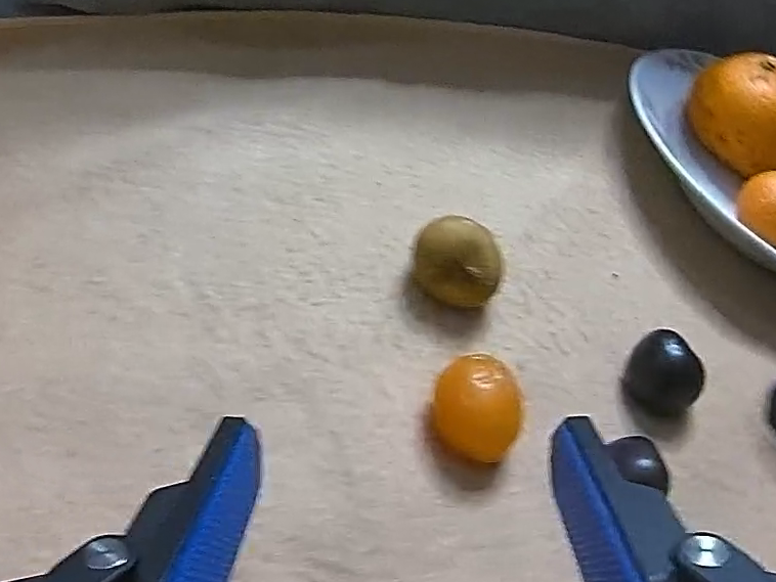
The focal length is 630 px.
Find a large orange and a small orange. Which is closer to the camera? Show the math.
Large orange: at (751, 106), depth ≈ 24.9 cm
Small orange: at (472, 407), depth ≈ 15.7 cm
Depths: 15.7 < 24.9
Closer to the camera: small orange
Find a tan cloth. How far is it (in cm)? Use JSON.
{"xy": [160, 222], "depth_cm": 19.4}
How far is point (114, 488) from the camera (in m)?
0.137
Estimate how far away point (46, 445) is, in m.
0.139
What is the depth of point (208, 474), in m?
0.094
